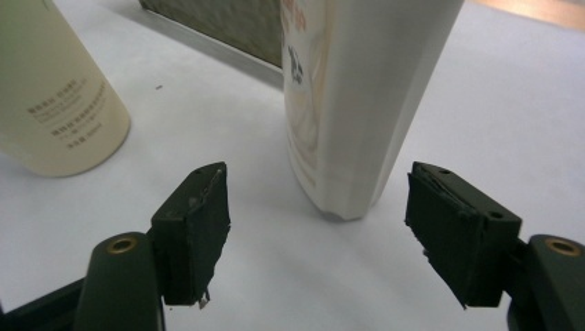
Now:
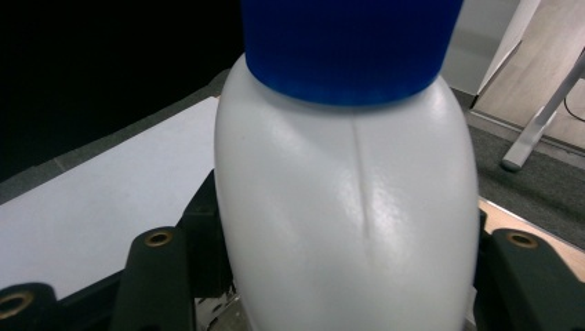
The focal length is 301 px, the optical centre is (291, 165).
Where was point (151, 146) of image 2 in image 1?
out of view
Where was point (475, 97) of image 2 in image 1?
out of view
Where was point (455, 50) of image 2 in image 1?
out of view
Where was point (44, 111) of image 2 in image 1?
out of view
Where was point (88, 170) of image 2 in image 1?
out of view
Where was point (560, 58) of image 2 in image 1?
out of view
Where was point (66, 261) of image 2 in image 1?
out of view
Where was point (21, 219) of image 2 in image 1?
out of view
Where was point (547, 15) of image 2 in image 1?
out of view
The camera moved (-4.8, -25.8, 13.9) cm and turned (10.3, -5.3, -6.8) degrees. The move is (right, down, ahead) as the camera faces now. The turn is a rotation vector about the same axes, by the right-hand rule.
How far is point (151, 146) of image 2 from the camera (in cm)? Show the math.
Same point in image 1: out of view, so can't triangulate
Estimated depth: about 38.0 cm
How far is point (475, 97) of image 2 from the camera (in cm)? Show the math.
Same point in image 1: out of view, so can't triangulate
Estimated depth: about 142.4 cm
